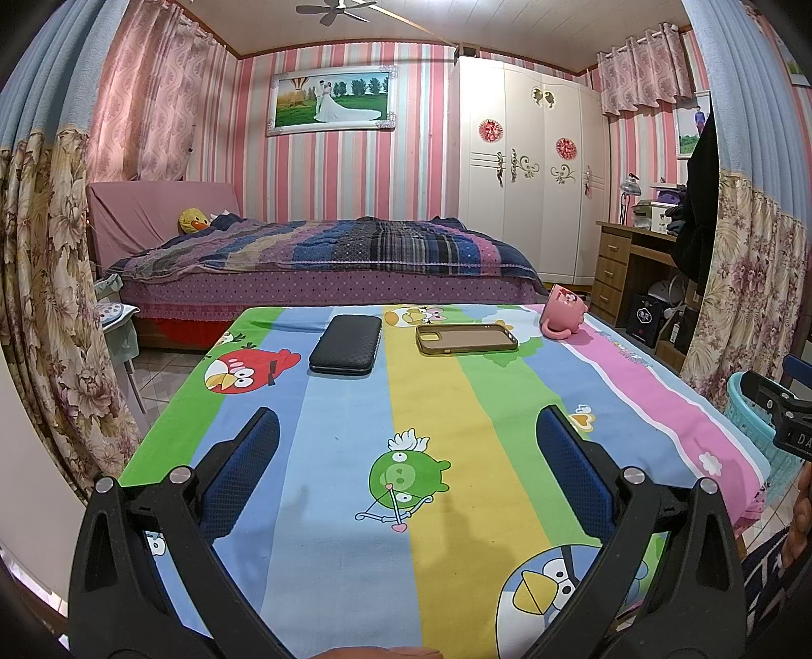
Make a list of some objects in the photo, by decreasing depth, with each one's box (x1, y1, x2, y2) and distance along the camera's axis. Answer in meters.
1. framed wedding photo: [266, 65, 397, 137], 2.566 m
2. white wardrobe: [449, 57, 609, 284], 2.309 m
3. yellow plush toy: [179, 208, 211, 234], 1.875 m
4. wooden desk: [590, 222, 676, 328], 1.758 m
5. plaid blanket: [110, 214, 544, 292], 1.258 m
6. pink mug: [540, 284, 588, 340], 0.487 m
7. brown phone case: [416, 324, 519, 355], 0.471 m
8. black leather case: [309, 315, 382, 375], 0.419 m

